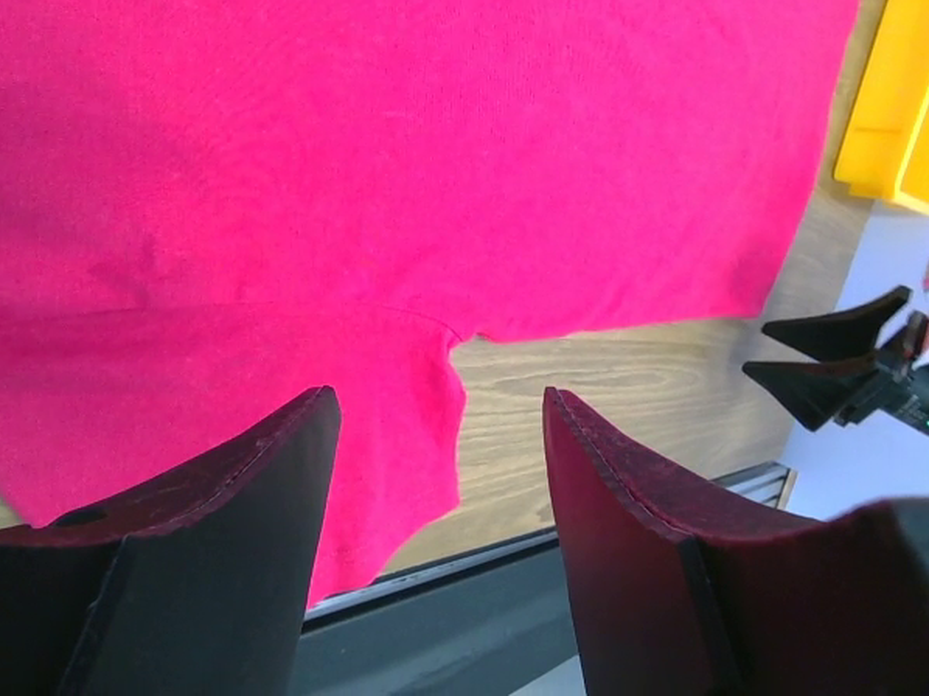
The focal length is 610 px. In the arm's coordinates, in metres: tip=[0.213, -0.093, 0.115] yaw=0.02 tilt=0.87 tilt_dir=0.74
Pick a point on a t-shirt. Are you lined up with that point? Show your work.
T-shirt: pixel (264, 174)
Going straight down, the gripper lands at: (258, 302)
Error right in the picture ≈ 0.009 m
Error up in the picture ≈ 0.045 m
Picture right, in the arm's axes = (cos(yaw), sin(yaw)) = (cos(0.02), sin(0.02)) = (1.000, 0.020)
Picture up, in the arm's axes = (-sin(yaw), cos(yaw)) = (-0.020, 1.000)
Move = error right × picture right + error up × picture up = 0.009 × (1.000, 0.020) + 0.045 × (-0.020, 1.000) = (0.008, 0.045) m
Goal = tip + move = (0.213, -0.093) + (0.008, 0.045) = (0.221, -0.048) m
Length of the move = √(0.008² + 0.045²) = 0.046 m
Lined up (within 0.02 m)? 0.046 ≥ 0.02, so no
